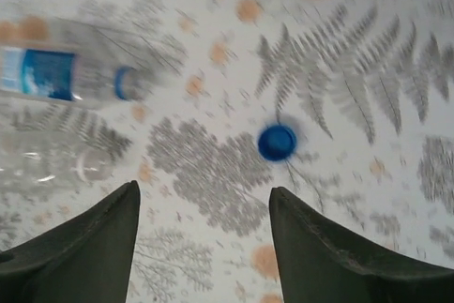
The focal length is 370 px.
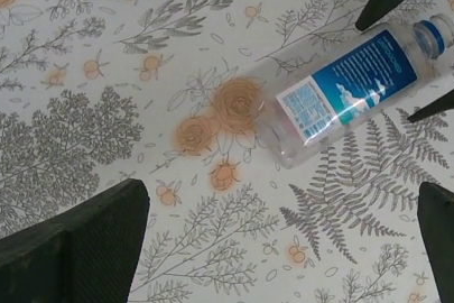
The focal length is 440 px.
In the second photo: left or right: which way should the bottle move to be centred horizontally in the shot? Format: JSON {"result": "left"}
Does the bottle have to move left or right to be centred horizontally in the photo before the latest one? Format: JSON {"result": "right"}
